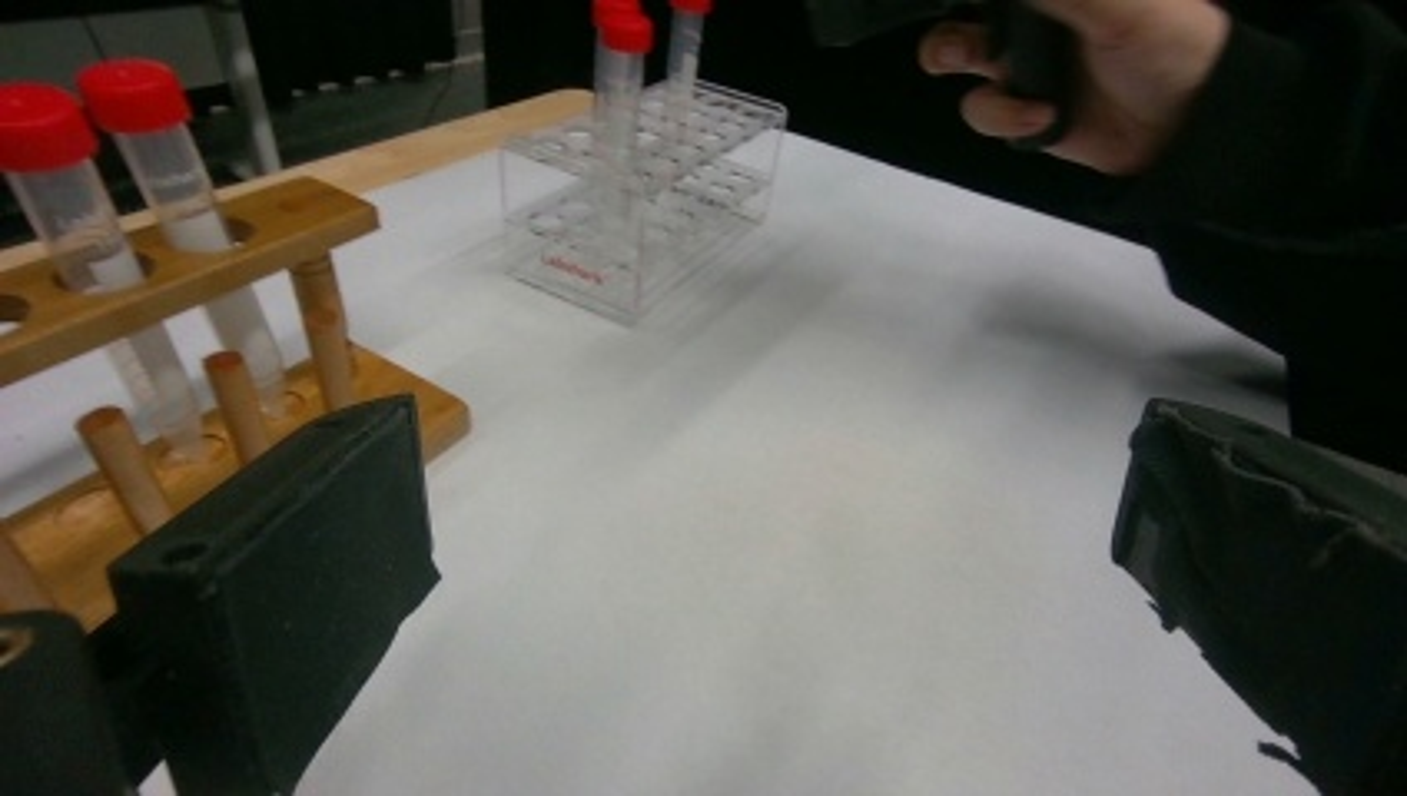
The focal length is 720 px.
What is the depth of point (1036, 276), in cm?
44.9
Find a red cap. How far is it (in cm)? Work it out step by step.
Pixel: (44, 134)
Opposite edges: (48, 87), (48, 167)
Span in pixels = 167 − 87 = 80 px
True span ≈ 1.9 cm
Distance from the camera = focal length × true span ÷ span in pixels = 720 × 1.9 ÷ 80 = 17.1 cm
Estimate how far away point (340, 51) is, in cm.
212.0
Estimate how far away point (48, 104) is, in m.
0.161
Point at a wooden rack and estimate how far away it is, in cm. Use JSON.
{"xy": [64, 535], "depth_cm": 20.9}
